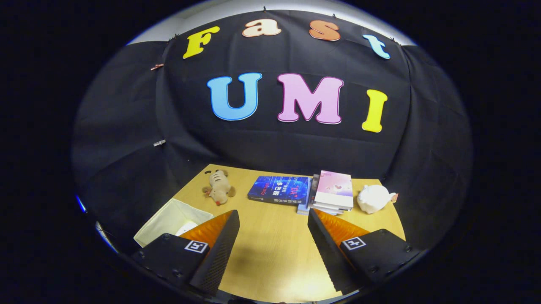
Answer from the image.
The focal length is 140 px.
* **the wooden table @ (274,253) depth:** 13.9 in
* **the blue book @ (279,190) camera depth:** 24.0 in
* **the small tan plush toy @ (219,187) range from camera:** 24.2 in
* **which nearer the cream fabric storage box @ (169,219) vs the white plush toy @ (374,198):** the cream fabric storage box
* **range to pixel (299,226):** 18.4 in
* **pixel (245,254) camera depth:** 13.7 in
